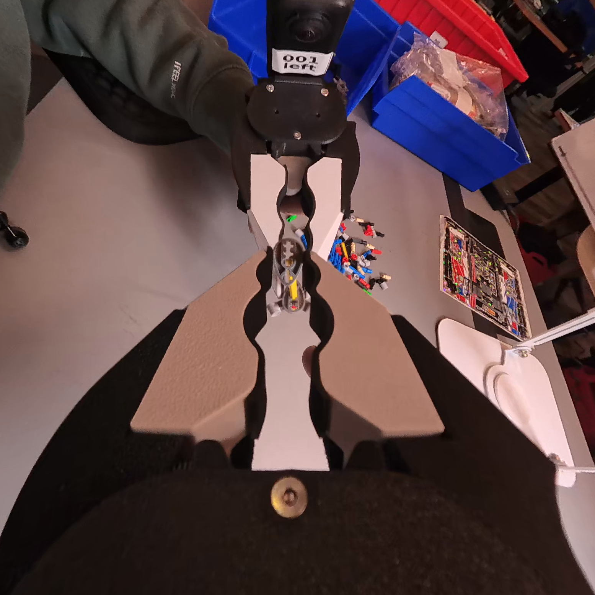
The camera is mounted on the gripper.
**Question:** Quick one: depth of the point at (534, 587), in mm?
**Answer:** It's about 44 mm away.

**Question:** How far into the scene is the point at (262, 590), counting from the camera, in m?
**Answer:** That's 0.043 m.

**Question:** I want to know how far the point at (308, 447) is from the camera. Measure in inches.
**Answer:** 10.4 in from the camera.

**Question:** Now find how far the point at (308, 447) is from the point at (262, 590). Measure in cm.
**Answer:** roughly 23.8 cm

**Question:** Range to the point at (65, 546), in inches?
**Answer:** Around 1.8 in.

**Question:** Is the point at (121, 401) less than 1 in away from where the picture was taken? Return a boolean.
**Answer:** False

